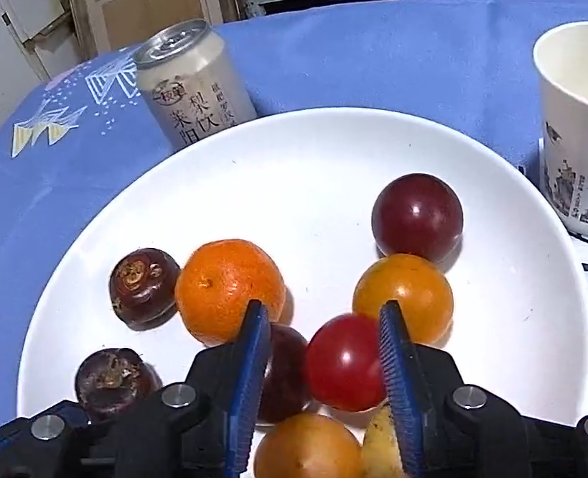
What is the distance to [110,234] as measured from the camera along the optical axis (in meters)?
0.24

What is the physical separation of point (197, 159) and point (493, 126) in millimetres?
178

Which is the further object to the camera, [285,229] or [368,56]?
[368,56]

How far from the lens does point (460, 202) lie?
191 mm

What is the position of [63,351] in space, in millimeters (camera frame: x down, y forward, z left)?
(60, 202, 119)

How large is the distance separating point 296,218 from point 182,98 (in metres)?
0.10

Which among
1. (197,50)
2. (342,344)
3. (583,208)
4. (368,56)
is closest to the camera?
(342,344)

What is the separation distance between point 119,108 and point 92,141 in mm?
46

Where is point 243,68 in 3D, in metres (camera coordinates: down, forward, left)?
(-0.145, 0.359, 0.045)

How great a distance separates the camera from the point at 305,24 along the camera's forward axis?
377 mm

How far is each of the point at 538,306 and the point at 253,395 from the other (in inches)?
4.56

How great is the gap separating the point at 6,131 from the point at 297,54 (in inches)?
16.04

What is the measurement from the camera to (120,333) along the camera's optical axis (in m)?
0.22

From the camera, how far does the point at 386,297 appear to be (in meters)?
0.15

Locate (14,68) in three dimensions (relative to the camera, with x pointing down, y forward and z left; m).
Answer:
(-0.527, 1.157, 0.927)

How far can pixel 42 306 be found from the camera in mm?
209

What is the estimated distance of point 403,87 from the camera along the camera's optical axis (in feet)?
0.93

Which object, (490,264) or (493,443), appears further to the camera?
(490,264)

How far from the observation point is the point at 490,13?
30.9cm

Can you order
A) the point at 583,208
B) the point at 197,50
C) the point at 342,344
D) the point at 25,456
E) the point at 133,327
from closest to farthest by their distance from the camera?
the point at 25,456 < the point at 342,344 < the point at 583,208 < the point at 133,327 < the point at 197,50

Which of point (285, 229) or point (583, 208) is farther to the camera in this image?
point (285, 229)

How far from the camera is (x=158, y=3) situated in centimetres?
112.5

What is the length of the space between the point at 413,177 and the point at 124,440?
14.9 cm
